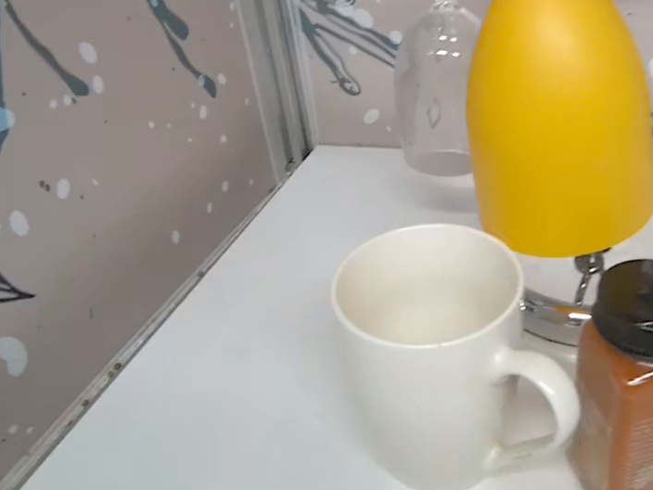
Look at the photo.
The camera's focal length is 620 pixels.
Camera-to-point at (87, 454) range (cm)? Just the number.

36.2

Camera-to-point at (421, 264) range (cm)? Just the number.

29.4

Camera-to-point at (225, 27) range (cm)? Just the number.

59.1

